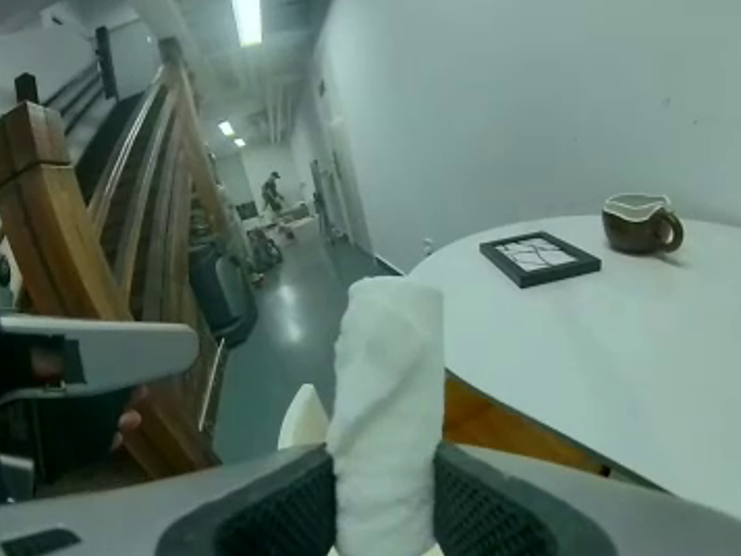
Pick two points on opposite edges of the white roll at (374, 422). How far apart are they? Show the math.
True size ≈ 3.6 cm
Endpoints: (333, 419), (441, 428)
Apparent size = sqrt((441 - 333)^2 + (428 - 419)^2) = 108 px
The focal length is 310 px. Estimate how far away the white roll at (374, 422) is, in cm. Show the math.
Depth = focal length * true size / apparent size = 310 * 3.6 / 108 = 10.3 cm
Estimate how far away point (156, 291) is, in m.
1.03
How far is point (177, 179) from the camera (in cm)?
182.2
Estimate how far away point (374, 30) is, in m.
1.39
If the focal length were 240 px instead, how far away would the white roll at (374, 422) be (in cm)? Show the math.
Depth = focal length * true size / apparent size = 240 * 3.6 / 108 = 8.0 cm
